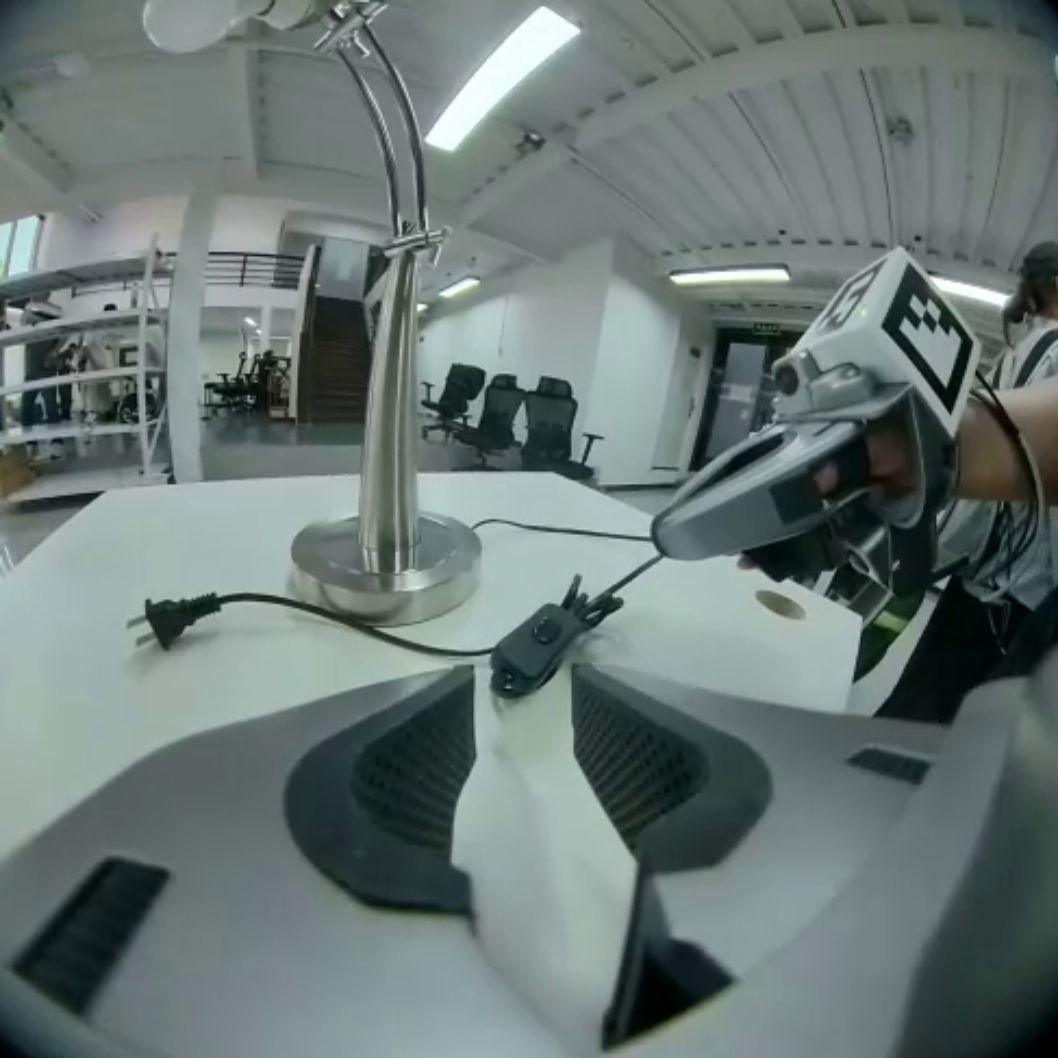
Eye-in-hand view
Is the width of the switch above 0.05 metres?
No
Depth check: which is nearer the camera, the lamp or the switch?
The switch
